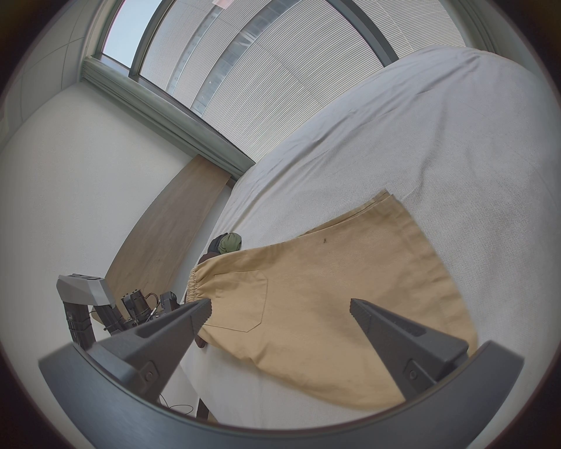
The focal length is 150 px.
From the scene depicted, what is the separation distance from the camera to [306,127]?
2.627 ft

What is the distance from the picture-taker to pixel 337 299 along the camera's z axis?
19.4 centimetres

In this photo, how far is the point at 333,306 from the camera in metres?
0.191

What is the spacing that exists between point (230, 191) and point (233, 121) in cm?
64.5

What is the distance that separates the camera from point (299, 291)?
0.771ft

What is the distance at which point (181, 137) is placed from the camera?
3.564 ft

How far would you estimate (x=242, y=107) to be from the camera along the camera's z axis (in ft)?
3.306

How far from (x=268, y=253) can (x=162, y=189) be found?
3.881 ft

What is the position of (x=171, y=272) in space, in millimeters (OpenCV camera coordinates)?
(-676, 301, 801)

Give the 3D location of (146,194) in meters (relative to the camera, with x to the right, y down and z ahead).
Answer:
(-0.988, -0.220, 0.886)

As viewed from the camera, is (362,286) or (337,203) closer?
(362,286)

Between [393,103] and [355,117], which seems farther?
[355,117]

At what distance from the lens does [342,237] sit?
23.8 cm

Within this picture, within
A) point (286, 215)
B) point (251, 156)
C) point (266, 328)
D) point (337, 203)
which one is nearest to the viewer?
point (266, 328)

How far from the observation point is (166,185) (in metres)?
1.026

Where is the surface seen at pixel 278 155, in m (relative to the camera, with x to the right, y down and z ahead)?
(-0.013, -0.412, 0.866)

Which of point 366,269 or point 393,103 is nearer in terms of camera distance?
point 366,269

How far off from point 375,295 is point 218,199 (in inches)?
53.55

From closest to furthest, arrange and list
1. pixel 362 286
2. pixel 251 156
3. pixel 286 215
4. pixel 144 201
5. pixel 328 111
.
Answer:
pixel 362 286 → pixel 286 215 → pixel 328 111 → pixel 144 201 → pixel 251 156

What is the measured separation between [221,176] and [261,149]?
453 millimetres

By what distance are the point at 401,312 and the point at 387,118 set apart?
44.6 centimetres

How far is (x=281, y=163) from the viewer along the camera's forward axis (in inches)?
28.07

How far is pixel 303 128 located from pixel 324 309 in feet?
3.247
